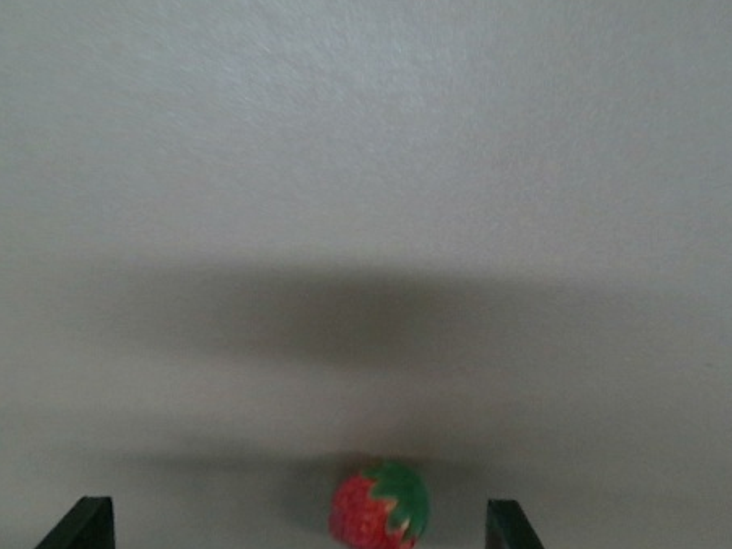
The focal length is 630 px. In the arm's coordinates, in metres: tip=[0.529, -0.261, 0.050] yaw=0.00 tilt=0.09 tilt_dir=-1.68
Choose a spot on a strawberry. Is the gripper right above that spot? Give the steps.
Strawberry: at (380, 507)
Going straight down, the gripper lands at: (313, 422)
Gap right in the image ≈ 0.023 m
Gap up in the image ≈ -0.018 m
Image right, in the arm's axes = (cos(yaw), sin(yaw)) = (cos(0.00), sin(0.00)) = (1.000, 0.000)
Image up, in the arm's axes = (-sin(yaw), cos(yaw)) = (0.000, 1.000)
Move = gap right × image right + gap up × image up = 0.023 × (1.000, 0.000) + (-0.018) × (0.000, 1.000) = (0.023, -0.018) m
Target = tip + move = (0.529, -0.261) + (0.023, -0.018) = (0.552, -0.279) m
Distance to move = √(0.023² + (-0.018)²) = 0.029 m
Lined up (within 0.02 m)? 0.029 ≥ 0.02, so no
